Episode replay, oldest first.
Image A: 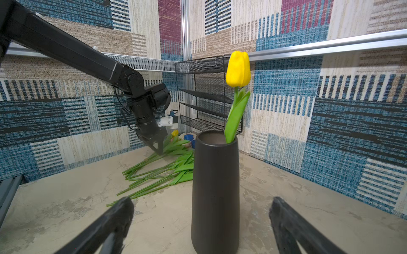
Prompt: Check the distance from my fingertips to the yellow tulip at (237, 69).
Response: 153 mm.

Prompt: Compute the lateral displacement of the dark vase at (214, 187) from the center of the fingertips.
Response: 23 mm to the right.

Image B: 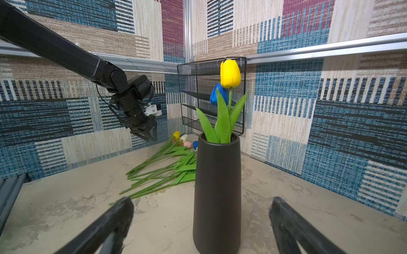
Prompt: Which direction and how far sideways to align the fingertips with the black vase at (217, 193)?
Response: 27 mm to the right.

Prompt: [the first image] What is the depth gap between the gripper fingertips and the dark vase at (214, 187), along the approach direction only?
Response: 96 mm.

